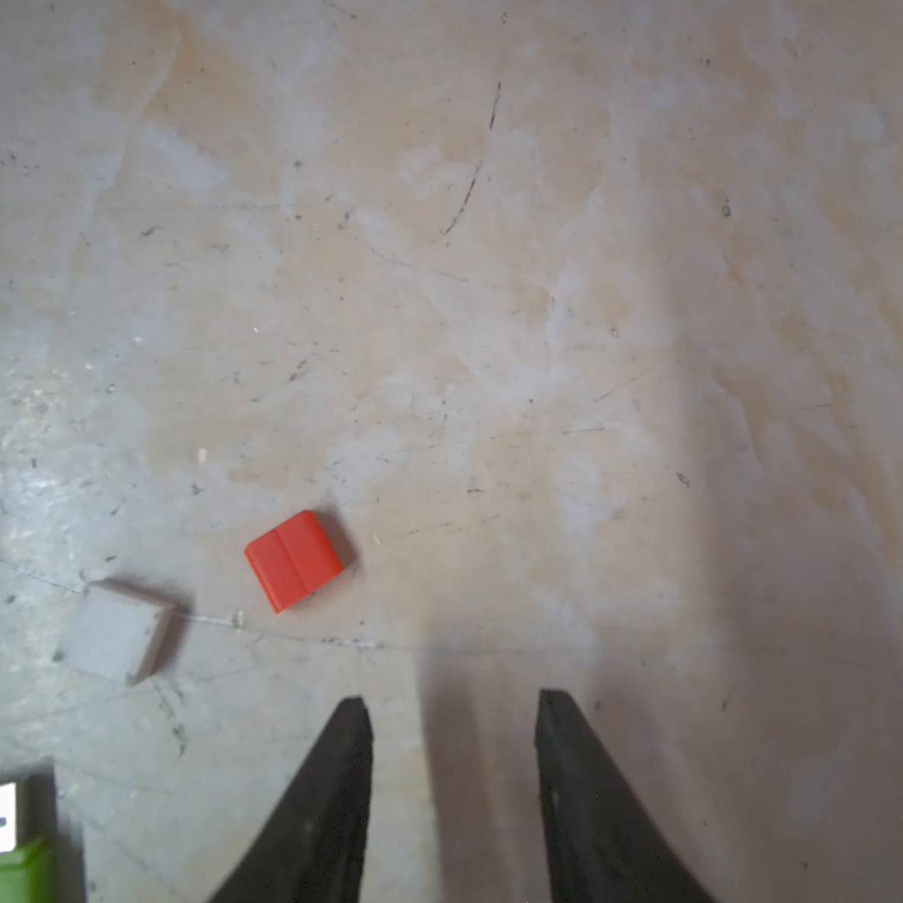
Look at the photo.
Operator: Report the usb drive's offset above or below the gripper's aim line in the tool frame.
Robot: down: 0.026 m
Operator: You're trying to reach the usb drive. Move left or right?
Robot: left
